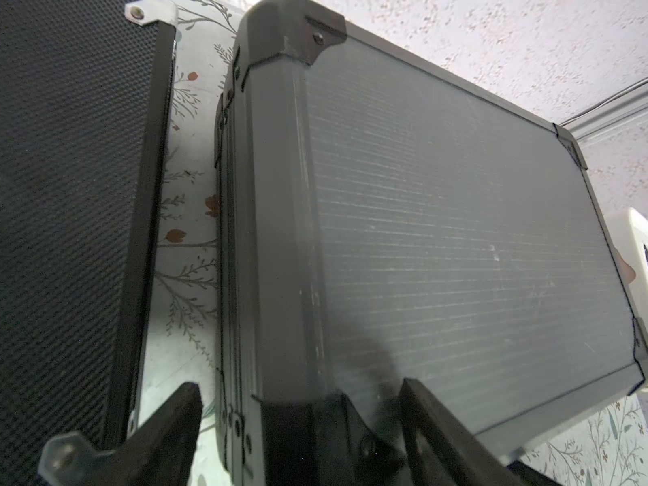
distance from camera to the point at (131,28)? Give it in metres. 0.116 metres.
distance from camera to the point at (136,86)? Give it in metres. 0.111 metres.
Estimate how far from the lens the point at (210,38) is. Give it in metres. 0.198 metres.
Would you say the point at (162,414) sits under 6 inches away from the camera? Yes.
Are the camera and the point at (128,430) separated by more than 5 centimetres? Yes.
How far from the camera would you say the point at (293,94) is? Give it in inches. 3.9 inches.
